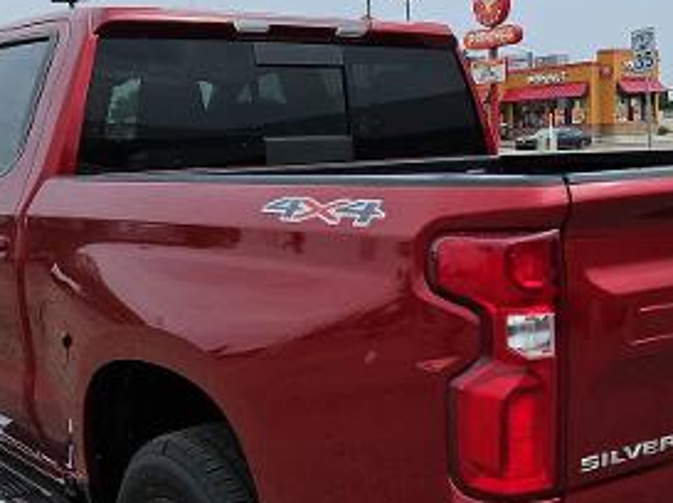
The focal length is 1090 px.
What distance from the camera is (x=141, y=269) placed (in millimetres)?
2656

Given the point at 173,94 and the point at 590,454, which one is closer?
the point at 590,454

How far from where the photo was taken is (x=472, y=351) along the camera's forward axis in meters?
1.80

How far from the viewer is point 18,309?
11.1 ft

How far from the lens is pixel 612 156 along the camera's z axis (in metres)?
3.04

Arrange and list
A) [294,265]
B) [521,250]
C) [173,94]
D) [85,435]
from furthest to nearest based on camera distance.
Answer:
[173,94] > [85,435] > [294,265] > [521,250]

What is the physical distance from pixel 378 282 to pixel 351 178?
0.86 feet

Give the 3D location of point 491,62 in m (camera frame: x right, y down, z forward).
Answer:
(3.34, -4.02, 23.47)

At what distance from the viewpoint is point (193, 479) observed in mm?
2449

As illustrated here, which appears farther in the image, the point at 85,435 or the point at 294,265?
the point at 85,435

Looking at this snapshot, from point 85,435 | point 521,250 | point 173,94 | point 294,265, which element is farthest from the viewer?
point 173,94

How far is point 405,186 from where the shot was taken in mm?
1931

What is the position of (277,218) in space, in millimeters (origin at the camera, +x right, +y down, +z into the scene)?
(-116, -65, 2203)

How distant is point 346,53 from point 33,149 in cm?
115

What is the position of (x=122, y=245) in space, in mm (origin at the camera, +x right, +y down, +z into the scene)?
(-526, -13, 2755)

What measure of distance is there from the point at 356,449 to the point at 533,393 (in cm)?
39

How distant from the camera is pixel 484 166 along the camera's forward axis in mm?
3562

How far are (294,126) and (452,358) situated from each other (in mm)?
2134

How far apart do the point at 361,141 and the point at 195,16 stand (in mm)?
755

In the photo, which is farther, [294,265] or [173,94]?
[173,94]

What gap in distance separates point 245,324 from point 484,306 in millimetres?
630

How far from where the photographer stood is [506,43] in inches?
989

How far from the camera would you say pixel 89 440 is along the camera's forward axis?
3.04 meters
